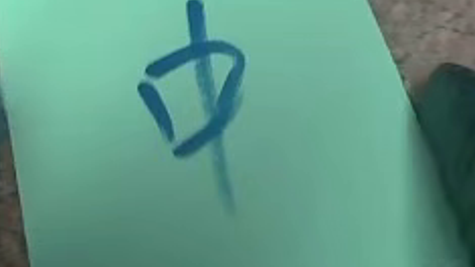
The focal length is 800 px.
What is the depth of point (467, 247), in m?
0.094
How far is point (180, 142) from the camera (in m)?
0.102
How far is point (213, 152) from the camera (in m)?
0.101
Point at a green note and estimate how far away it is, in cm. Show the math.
Pixel: (245, 245)
Opposite edges: (20, 180), (408, 100)
Span in the image = sqrt((408 - 20)^2 + (180 - 100)^2) = 396 px
True span ≈ 5.1 cm
Depth = focal length * true span / span in the image = 800 * 5.1 / 396 = 10.3 cm
